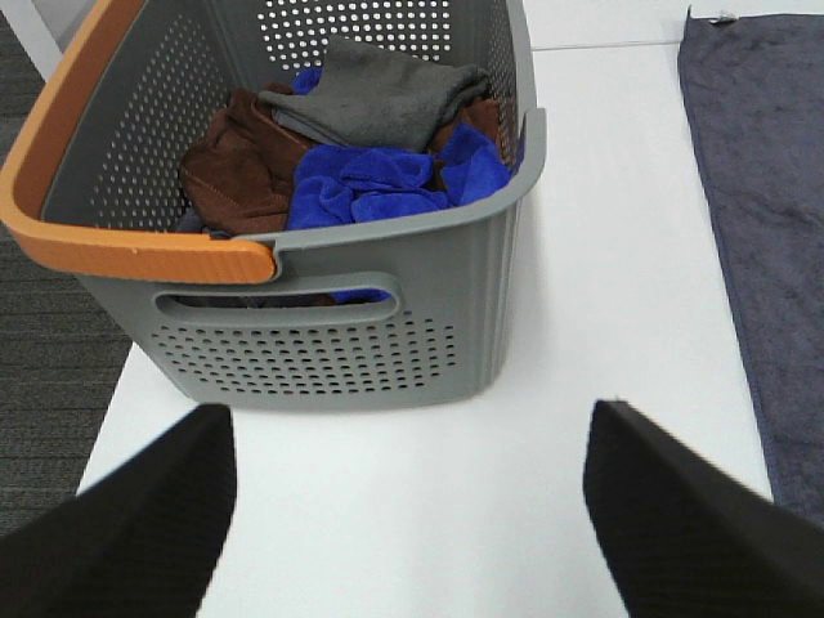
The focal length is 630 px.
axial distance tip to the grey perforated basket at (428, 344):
8.5 inches.
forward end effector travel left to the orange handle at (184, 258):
6.2 inches.
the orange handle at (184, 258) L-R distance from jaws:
3.7 inches to the left.
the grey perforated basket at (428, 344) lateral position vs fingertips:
0.5 inches to the right.
